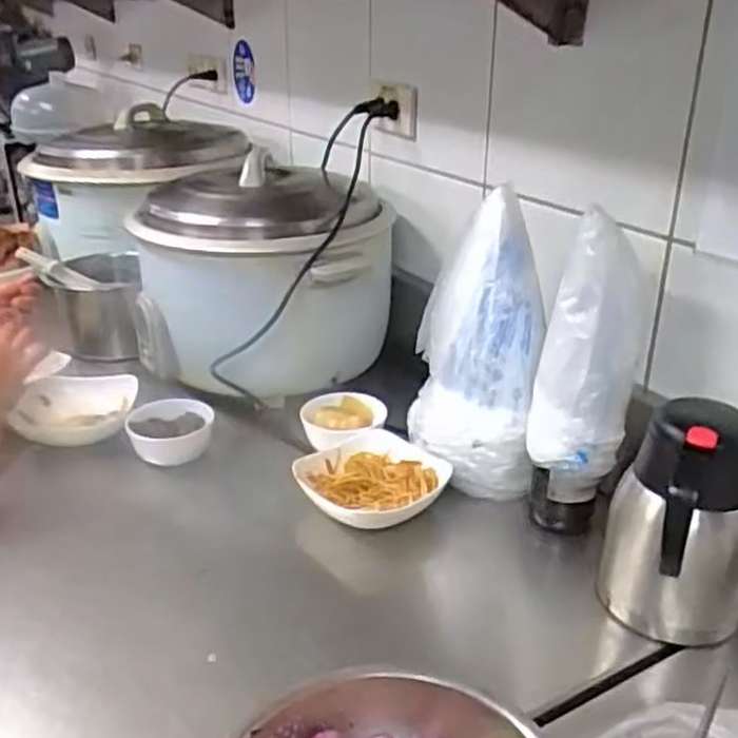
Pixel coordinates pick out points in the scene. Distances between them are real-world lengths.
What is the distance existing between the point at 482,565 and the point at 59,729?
0.443 m

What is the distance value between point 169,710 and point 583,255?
0.541m

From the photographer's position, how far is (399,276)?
1.239 meters

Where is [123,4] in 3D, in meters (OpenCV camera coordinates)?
(-0.710, -1.055, 2.246)

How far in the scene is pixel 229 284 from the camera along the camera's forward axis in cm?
100.8

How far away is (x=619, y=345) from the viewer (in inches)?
29.39

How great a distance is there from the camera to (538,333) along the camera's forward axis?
0.871 m

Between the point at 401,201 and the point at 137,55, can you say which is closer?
the point at 401,201

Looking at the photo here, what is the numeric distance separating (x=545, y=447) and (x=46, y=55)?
2.356 meters

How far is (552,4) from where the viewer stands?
0.877 metres

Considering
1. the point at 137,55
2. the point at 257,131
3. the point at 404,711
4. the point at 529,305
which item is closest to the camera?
the point at 404,711

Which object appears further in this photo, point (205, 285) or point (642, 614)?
point (205, 285)

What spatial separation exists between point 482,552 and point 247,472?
0.369m

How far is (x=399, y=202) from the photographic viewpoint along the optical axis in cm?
126.9

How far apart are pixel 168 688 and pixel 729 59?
0.749 metres

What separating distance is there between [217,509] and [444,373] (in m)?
0.319

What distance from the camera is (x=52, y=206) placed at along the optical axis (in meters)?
1.386

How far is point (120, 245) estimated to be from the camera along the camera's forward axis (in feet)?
4.461

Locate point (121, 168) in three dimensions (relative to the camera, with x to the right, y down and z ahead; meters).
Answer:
(-0.421, -0.342, 1.321)

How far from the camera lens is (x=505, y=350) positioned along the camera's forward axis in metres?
0.847

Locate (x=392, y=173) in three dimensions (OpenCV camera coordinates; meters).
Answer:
(0.039, -0.319, 1.263)

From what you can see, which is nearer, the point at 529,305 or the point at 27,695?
the point at 27,695

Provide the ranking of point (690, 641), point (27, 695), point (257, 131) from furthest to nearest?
point (257, 131) → point (690, 641) → point (27, 695)
